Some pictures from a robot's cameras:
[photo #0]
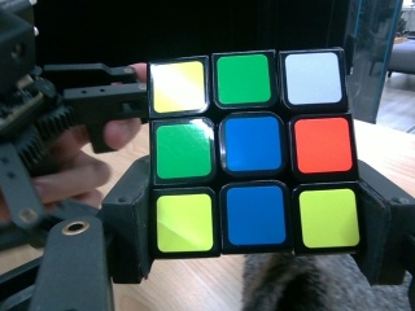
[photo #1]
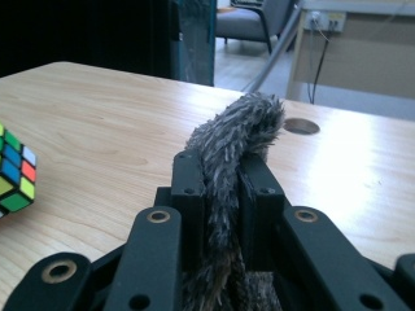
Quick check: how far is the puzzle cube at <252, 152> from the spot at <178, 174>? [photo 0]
2.1 centimeters
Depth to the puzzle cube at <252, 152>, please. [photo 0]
7.7 centimeters
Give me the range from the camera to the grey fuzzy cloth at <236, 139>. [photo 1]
9.2 centimeters
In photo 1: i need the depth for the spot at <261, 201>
7.5 centimeters
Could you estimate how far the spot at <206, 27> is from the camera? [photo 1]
185.6 centimeters
